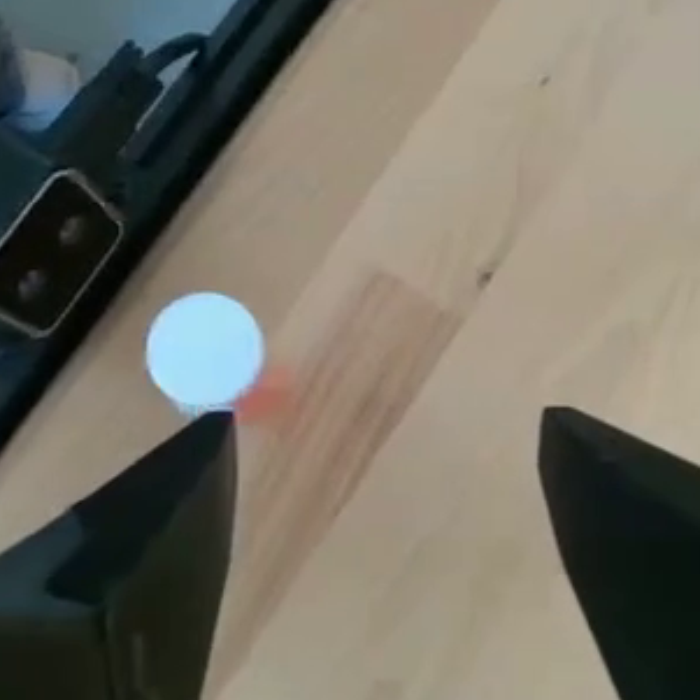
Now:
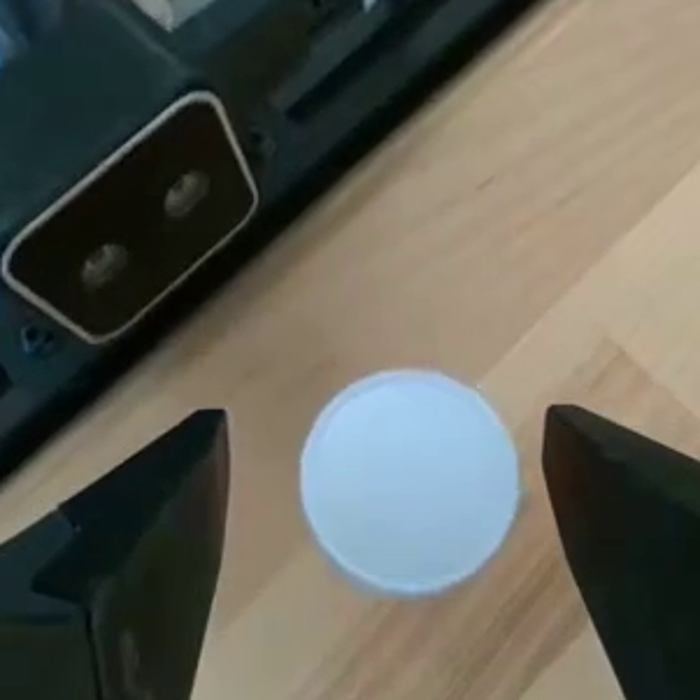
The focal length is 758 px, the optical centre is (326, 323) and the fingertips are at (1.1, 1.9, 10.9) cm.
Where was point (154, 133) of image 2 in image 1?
[41, 198]
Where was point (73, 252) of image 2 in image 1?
[11, 279]
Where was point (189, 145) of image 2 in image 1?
[64, 202]
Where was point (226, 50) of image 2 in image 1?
[74, 142]
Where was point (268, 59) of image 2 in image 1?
[108, 138]
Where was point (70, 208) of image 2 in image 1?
[3, 250]
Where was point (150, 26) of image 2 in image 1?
[25, 139]
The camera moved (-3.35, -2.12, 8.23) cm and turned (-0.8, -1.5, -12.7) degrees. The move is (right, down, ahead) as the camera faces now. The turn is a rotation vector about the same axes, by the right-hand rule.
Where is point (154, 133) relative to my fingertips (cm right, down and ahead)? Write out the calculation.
In image 1: (41, 198)
Lens distortion: small
With the camera's turn undone = (41, 198) rotated by (0.8, 1.5, 12.7) degrees = (98, 131)
Disparity in x = 98 − 154 = -56 px
Pixels from centre = 98 − 326 = -228 px
Depth = (focal length × move right − pixels from centre × move ahead) / disparity = (758 × (-3.35) − (-228) × 8.23) / (-56) = (-2539.3 − (-1876.44)) / (-56) = -662.86 / (-56) = 11.8 cm
Right of the camera = (x − centre x) × depth / focal length = (154 − 326) × 11.8 / 758 = -2.7 cm
Down from the camera = (y − centre y) × depth / focal length = (133 − 323) × 11.8 / 758 = -3.0 cm
From the fingertips = (right, down, depth) − fingertips = (-2.7, -3.0, 11.8) − (1.1, 1.9, 10.9) = (-3.8, -4.9, 0.9) cm
Would the fingertips close on that exact spot? no
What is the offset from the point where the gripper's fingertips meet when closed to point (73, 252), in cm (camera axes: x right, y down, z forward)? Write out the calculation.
In image 1: (11, 279)
Lens distortion: small
With the camera's turn undone = (11, 279) rotated by (0.8, 1.5, 12.7) degrees = (52, 204)
Disparity in y = 204 − 252 = -48 px
Pixels from centre = 204 − 323 = -119 px
Depth = (focal length × move down − pixels from centre × move ahead) / disparity = (758 × (-2.12) − (-119) × 8.23) / (-48) = (-1606.96 − (-979.37)) / (-48) = -627.59 / (-48) = 13.1 cm
Right of the camera = (x − centre x) × depth / focal length = (73 − 326) × 13.1 / 758 = -4.4 cm
Down from the camera = (y − centre y) × depth / focal length = (252 − 323) × 13.1 / 758 = -1.2 cm
From the fingertips = (right, down, depth) − fingertips = (-4.4, -1.2, 13.1) − (1.1, 1.9, 10.9) = (-5.5, -3.1, 2.2) cm
Would the fingertips close on that exact spot? no
